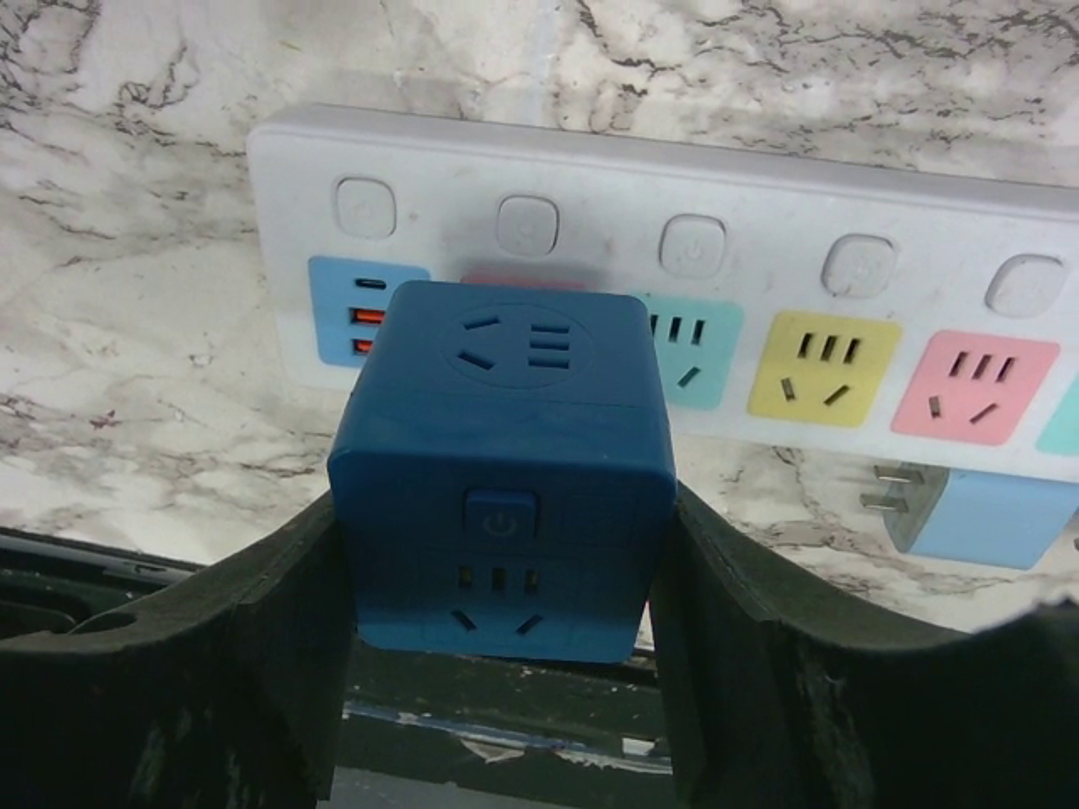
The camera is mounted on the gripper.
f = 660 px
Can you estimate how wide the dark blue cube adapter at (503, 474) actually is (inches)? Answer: 2 inches
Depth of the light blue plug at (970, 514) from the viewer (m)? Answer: 0.21 meters
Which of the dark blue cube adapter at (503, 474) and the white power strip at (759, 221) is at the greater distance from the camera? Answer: the white power strip
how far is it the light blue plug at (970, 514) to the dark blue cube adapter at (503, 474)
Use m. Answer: 0.17 meters
